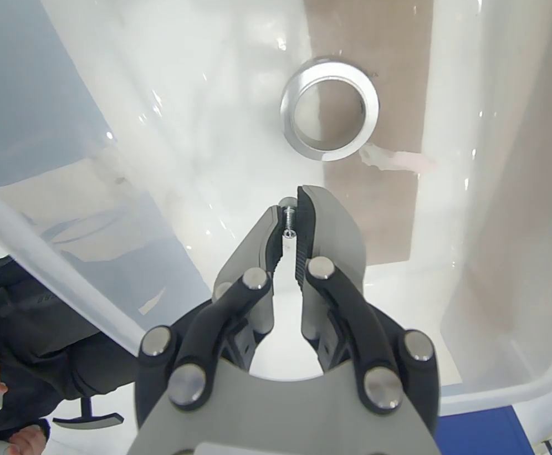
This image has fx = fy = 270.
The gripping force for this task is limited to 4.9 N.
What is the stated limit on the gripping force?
4.9 N
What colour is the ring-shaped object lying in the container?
The ring-shaped object is silver.
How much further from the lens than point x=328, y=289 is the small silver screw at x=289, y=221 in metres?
0.041 m
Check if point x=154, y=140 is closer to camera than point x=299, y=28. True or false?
false
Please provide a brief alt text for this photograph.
Robotic gripper above a plastic container
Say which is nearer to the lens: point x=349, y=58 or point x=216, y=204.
point x=349, y=58
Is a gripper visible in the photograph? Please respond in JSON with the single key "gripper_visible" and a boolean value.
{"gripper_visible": true}
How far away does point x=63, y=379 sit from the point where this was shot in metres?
0.720 m
